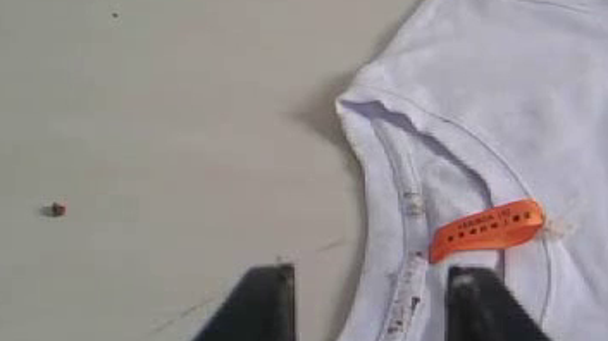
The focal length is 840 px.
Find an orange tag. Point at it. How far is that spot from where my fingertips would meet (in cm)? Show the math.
Where the fingertips would meet: at (378, 327), depth ~ 12.0 cm
Orange tag: at (510, 224), depth ~ 35.3 cm
Ahead = object depth - fingertip depth = 35.3 - 12.0 = 23.3 cm
Right of the fingertips ~ 5.8 cm
Down from the fingertips ~ 1.9 cm
Total distance = sqrt(ahead**2 + right**2 + down**2) = sqrt(23.3**2 + 5.8**2 + 1.9**2) = 24.1 cm
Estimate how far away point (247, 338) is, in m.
0.093
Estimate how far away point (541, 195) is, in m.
0.391
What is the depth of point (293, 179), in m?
0.399
